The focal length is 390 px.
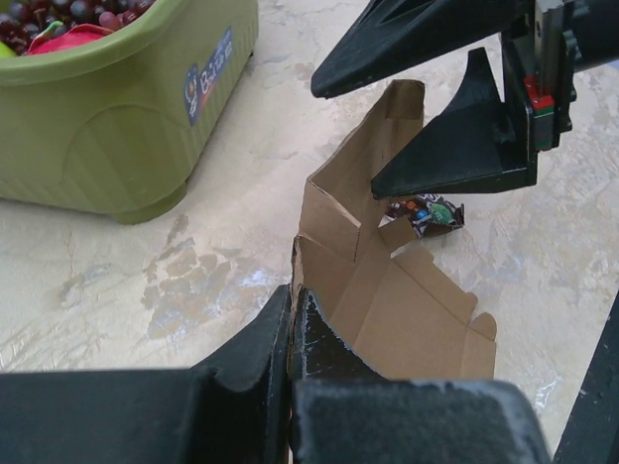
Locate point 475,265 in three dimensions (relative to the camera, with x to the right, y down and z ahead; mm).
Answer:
(142, 28, 326)

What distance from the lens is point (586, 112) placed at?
1.463ft

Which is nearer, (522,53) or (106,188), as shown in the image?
(522,53)

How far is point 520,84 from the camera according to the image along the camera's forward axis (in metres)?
0.167

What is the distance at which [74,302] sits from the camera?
0.995ft

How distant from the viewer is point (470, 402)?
0.031 metres

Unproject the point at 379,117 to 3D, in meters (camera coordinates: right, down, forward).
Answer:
(0.037, -0.060, 0.203)

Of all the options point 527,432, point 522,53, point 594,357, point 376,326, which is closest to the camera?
point 527,432

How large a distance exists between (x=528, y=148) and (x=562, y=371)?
19.1 centimetres

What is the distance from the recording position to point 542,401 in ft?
0.866

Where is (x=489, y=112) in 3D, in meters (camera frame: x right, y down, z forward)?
(0.100, -0.066, 0.211)

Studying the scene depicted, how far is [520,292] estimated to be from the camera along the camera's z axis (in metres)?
0.311

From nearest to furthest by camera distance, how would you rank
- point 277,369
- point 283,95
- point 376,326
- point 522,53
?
point 277,369, point 522,53, point 376,326, point 283,95

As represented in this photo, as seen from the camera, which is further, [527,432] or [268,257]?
[268,257]

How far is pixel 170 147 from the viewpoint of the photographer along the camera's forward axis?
0.302 meters

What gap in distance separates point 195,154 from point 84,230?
118mm

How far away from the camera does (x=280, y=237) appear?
341 mm

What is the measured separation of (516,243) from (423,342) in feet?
0.517

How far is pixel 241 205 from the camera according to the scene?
1.181 ft

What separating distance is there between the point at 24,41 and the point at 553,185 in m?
0.553

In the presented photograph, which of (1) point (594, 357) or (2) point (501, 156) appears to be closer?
(2) point (501, 156)

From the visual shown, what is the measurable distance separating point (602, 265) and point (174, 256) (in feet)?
1.214

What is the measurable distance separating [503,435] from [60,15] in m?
0.533
